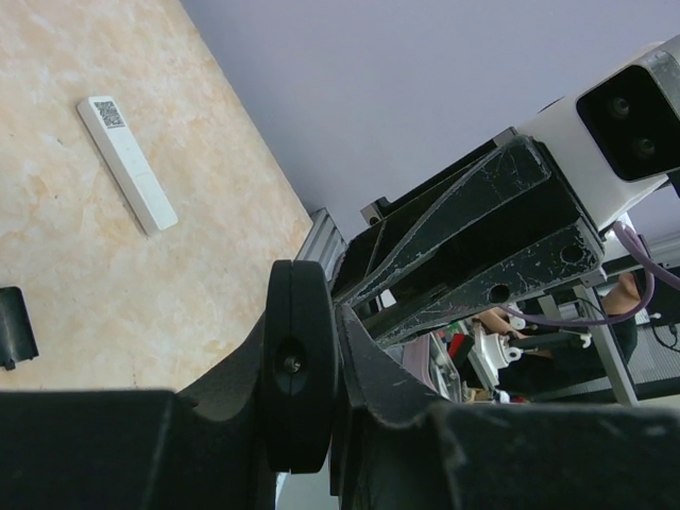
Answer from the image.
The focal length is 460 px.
The depth of the point at (610, 349) is 960 mm.
Seen from the camera, the point at (6, 54) lies at a depth of 393 mm.
From the point at (269, 41) to the point at (421, 317) it is 691 mm.
The distance between the camera and the point at (421, 317) comes out to 195 mm.
In this photo, of the point at (71, 198) and the point at (286, 457), the one closer to the camera is the point at (286, 457).
The z-distance from the camera to the point at (269, 41) is 753 mm.
The point at (351, 147) lies at roughly 823 mm from the camera.
